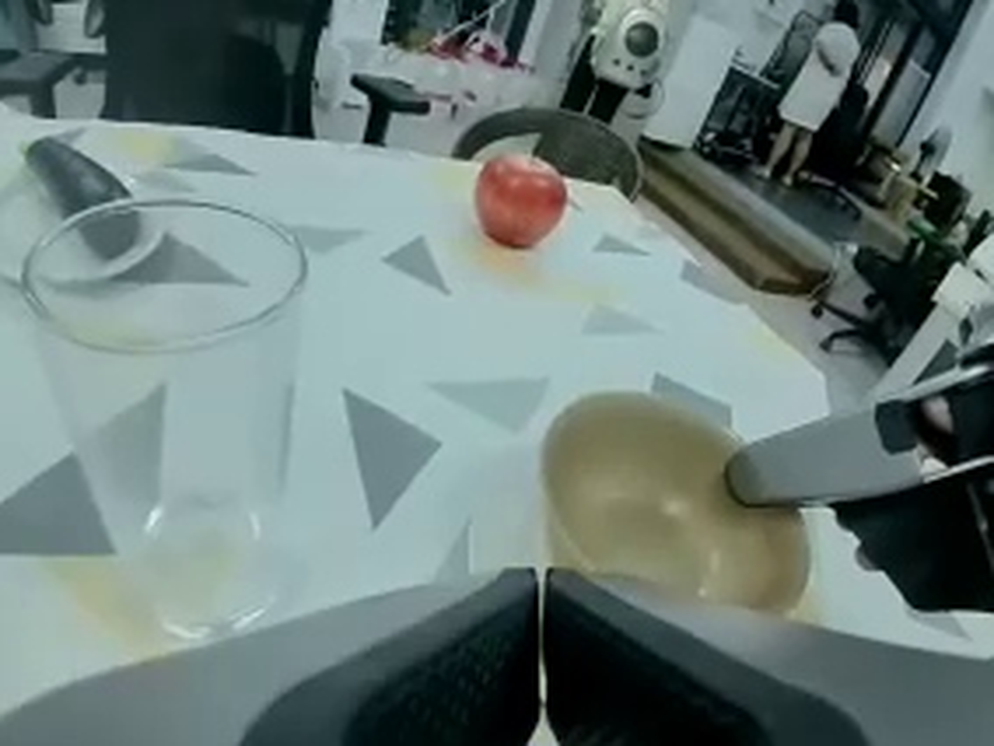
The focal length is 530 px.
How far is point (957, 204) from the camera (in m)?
4.947
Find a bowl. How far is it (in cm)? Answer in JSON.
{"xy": [649, 488], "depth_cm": 22.2}
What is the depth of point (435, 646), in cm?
7.1
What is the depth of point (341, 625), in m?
0.074
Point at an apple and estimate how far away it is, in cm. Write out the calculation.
Pixel: (519, 201)
Edge pixels: (513, 248), (527, 151)
Size in the image = sqrt((527 - 513)^2 + (248 - 151)^2) = 98 px
Actual size ≈ 8.2 cm
Distance = focal length * actual size / size in the image = 530 * 8.2 / 98 = 44.3 cm
